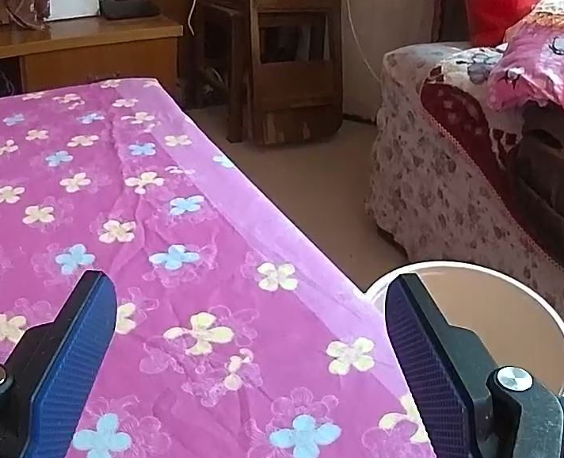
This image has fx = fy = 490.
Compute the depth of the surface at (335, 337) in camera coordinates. 14.9 in
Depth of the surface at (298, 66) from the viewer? 61.8 in
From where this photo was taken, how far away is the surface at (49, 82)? 53.7 in
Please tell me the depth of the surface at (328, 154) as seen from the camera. 65.2 in
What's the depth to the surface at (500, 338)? 23.2 in
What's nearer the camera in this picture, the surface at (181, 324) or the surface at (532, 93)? the surface at (181, 324)
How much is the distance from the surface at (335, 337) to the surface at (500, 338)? 13.0 in
